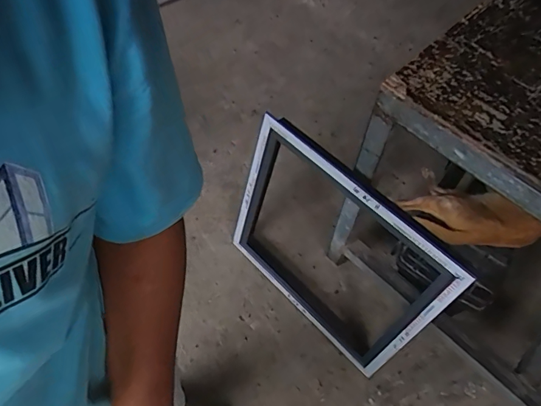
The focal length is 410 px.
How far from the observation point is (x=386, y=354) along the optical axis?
1114 millimetres

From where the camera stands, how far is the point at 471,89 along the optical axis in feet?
2.362

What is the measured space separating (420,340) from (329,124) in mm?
902

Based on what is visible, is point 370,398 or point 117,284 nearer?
point 117,284

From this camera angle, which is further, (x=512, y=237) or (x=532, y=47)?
(x=512, y=237)

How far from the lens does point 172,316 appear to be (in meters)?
0.363

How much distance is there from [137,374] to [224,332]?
933 millimetres

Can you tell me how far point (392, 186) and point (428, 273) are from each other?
2.027ft

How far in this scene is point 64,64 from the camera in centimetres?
18.3

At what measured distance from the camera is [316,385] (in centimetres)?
118.4

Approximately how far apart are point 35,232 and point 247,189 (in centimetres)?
101.1

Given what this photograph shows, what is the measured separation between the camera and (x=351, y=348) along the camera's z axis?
1.204 meters

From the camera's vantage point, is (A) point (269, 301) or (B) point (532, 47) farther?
(A) point (269, 301)

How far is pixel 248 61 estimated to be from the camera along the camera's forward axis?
198.8 centimetres

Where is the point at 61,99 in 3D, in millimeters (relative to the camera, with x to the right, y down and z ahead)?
(-94, -47, 185)

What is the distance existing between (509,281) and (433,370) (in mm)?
483

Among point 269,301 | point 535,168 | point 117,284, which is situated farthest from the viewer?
point 269,301

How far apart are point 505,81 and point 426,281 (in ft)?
1.919

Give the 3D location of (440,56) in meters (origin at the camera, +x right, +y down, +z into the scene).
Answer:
(0.314, -0.271, 0.763)

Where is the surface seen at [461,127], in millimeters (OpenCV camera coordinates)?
(313, -123, 677)

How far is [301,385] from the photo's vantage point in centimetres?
118.0

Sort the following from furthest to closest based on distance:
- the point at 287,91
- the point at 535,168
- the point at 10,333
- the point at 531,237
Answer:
1. the point at 287,91
2. the point at 531,237
3. the point at 535,168
4. the point at 10,333

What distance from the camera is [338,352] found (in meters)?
1.234
